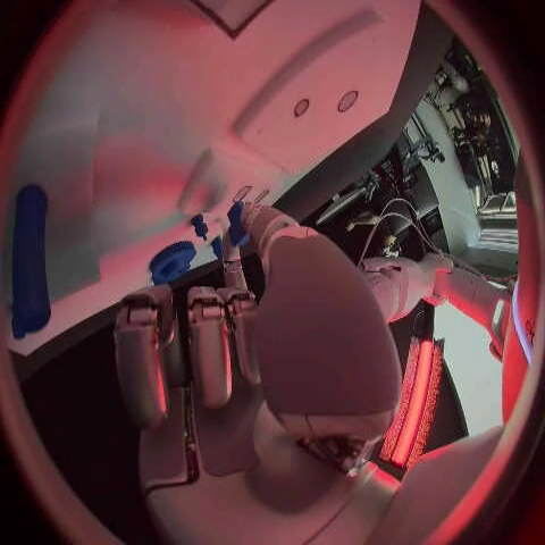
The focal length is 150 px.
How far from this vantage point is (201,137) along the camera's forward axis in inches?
2.84

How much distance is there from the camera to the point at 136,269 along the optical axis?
139 millimetres

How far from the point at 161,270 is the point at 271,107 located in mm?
183

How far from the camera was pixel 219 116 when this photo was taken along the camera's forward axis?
0.217 ft

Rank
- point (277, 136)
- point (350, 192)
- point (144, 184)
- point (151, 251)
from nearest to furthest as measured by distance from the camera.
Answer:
point (144, 184) < point (277, 136) < point (151, 251) < point (350, 192)

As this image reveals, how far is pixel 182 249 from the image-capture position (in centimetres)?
16.2

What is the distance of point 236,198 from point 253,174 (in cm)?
2.9

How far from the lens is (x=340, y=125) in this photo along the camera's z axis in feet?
0.401

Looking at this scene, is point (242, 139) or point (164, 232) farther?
point (164, 232)

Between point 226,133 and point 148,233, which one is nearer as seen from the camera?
point 226,133

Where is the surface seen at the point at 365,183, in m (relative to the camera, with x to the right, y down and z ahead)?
(0.900, -0.666, 1.168)

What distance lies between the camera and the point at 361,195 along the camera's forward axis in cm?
129.4

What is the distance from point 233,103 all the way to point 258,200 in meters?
0.123

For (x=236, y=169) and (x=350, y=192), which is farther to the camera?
(x=350, y=192)

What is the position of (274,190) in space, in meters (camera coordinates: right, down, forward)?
(0.008, -0.088, 0.194)

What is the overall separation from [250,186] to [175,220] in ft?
0.256

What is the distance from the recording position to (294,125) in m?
0.096

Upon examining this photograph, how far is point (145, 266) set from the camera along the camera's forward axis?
149 mm

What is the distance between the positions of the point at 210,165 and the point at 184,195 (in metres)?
0.032

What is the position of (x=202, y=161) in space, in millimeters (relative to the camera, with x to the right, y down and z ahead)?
(-44, -60, 88)

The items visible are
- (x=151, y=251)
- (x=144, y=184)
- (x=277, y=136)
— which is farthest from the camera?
(x=151, y=251)

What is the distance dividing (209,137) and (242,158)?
0.112 feet

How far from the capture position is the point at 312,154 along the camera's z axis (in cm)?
15.9
